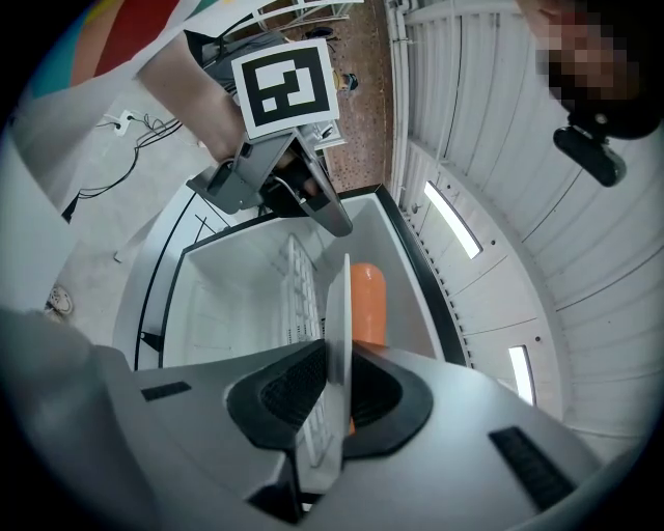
Guess how far the carrot at pixel (366, 305) is from the lens. (in inches) -> I'd say 4.9in.
what depth is the surface at (347, 124) at
(in inches) -> 77.2in from the camera.
What's the depth of the surface at (356, 315) in this frame, in inches? -> 4.8in or so.
